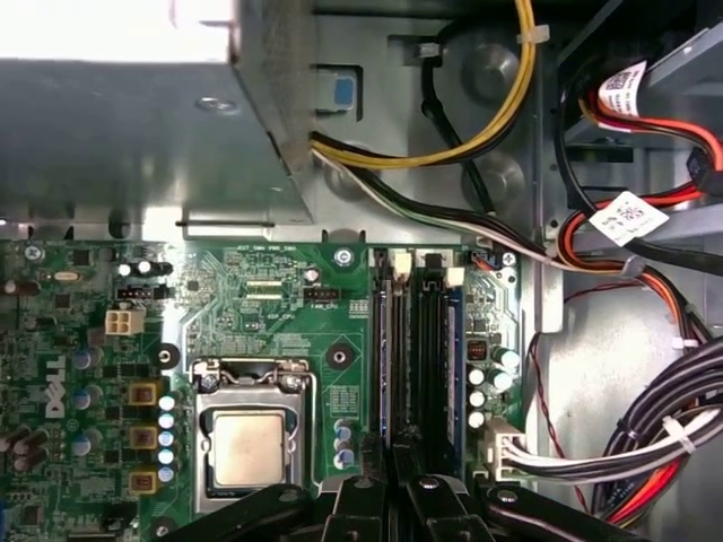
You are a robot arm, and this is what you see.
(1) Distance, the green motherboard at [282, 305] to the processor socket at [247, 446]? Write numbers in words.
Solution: Six centimetres.
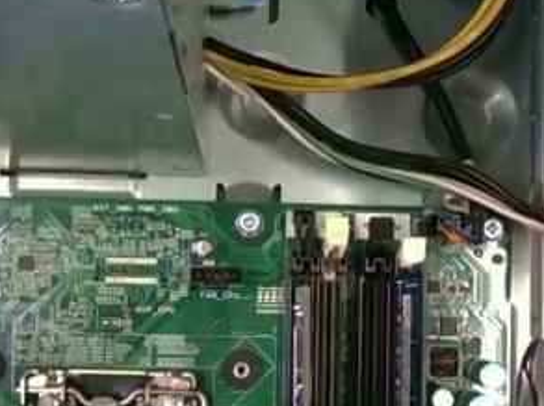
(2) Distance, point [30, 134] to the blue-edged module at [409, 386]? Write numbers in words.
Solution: Twelve centimetres.
